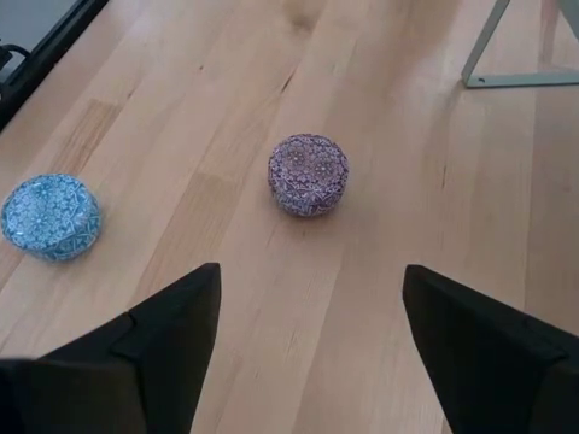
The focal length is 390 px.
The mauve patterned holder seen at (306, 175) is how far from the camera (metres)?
It's roughly 0.293 m from the lens.
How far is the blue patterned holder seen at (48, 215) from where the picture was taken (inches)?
Somewhere near 10.5 in.
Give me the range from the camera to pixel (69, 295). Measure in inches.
It's 11.1 in away.
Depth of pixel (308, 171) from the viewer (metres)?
0.295 m or so.
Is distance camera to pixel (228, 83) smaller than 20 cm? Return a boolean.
false
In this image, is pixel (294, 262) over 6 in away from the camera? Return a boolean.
true
